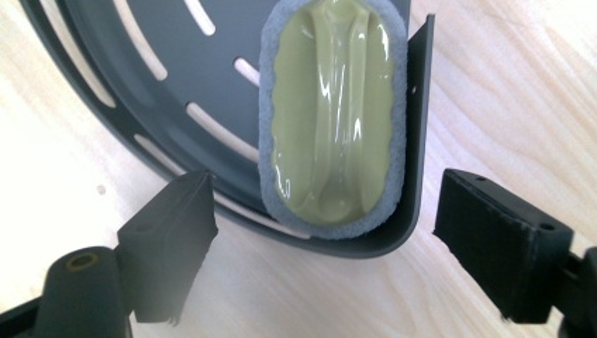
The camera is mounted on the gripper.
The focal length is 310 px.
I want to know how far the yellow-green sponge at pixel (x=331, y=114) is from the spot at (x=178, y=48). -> About 0.111 m.
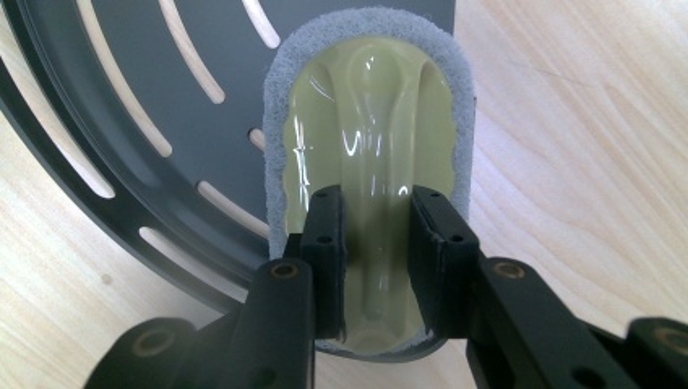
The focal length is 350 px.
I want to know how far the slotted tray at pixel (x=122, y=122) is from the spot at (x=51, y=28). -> About 0.056 m.
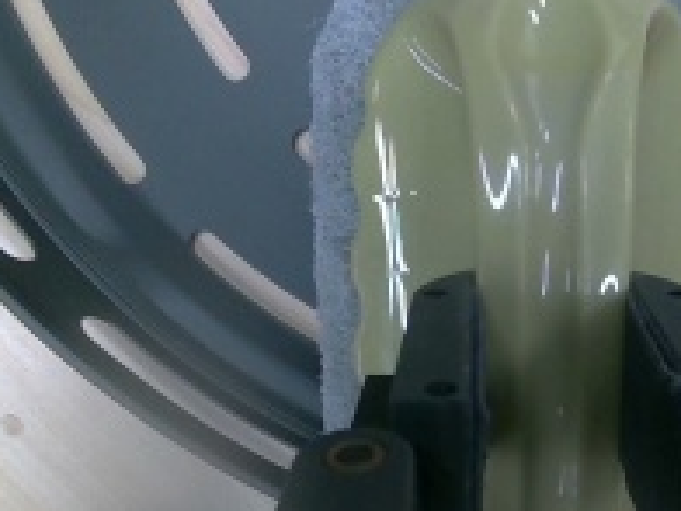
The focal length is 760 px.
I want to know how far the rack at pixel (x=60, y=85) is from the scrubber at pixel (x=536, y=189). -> About 0.167 m.
